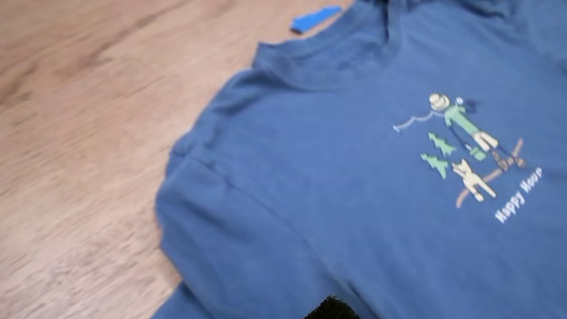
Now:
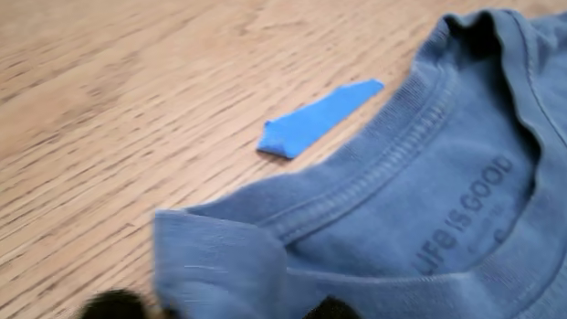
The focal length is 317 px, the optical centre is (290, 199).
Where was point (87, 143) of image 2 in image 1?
[228, 18]
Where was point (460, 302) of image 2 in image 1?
[345, 78]
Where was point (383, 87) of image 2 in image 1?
[342, 10]
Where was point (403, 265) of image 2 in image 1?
[331, 68]
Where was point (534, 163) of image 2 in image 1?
[385, 45]
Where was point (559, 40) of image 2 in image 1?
out of view
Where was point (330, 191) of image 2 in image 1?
[313, 45]
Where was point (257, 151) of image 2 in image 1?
[290, 29]
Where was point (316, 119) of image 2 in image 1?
[313, 20]
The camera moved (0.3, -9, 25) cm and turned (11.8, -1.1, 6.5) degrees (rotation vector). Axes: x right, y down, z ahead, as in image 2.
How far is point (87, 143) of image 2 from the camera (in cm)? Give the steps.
Match in image 1: (228, 18)
Lens distortion: small
With the camera's turn undone = (228, 18) rotated by (-11.8, 1.1, -6.5) degrees = (225, 104)
Shift in x = 225 - 87 = 138 px
Pixels from centre = 225 - 290 = -65 px
Depth = (focal length · move right - pixels from centre · move ahead) / shift = (317 · 0.3 - (-65) · 25) / 138 = (95.1 - (-1625)) / 138 = 1720.1 / 138 = 12.5 cm
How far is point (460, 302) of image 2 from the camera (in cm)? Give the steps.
Match in image 1: (345, 78)
Lens distortion: small
With the camera's turn undone = (345, 78) rotated by (-11.8, 1.1, -6.5) degrees = (338, 143)
Shift in y = 143 - 302 = -159 px
Pixels from centre = 143 - 199 = -56 px
Depth = (focal length · move down - pixels from centre · move ahead) / shift = (317 · (-9) - (-56) · 25) / (-159) = (-2853 - (-1400)) / (-159) = -1453 / (-159) = 9.1 cm
